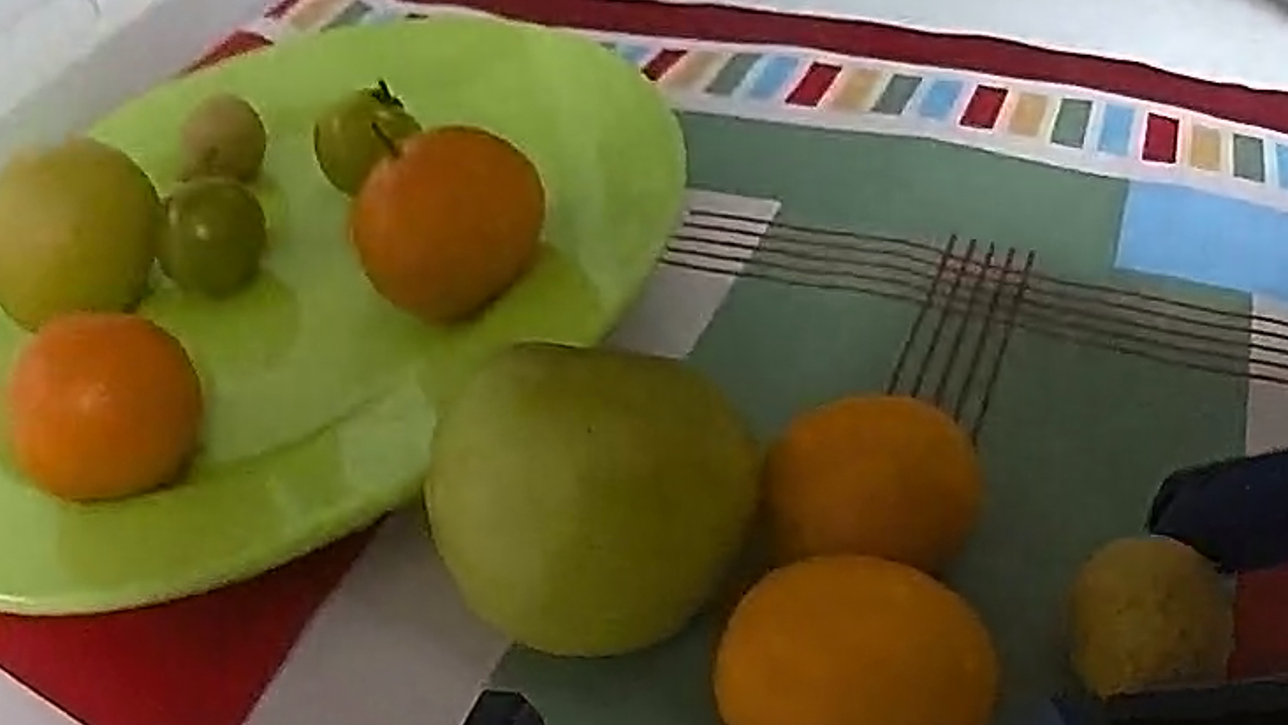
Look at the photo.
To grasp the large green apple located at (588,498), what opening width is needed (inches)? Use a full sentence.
The large green apple located at (588,498) has a width of 1.9 inches.
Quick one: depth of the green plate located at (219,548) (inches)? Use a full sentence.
The green plate located at (219,548) is at a depth of 6.4 inches.
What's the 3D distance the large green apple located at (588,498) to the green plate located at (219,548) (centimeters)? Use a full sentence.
The estimated distance from the green plate located at (219,548) to the large green apple located at (588,498) is 7.3 centimeters.
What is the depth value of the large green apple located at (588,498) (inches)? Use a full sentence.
From where the picture was taken, the large green apple located at (588,498) is about 5.6 inches away.
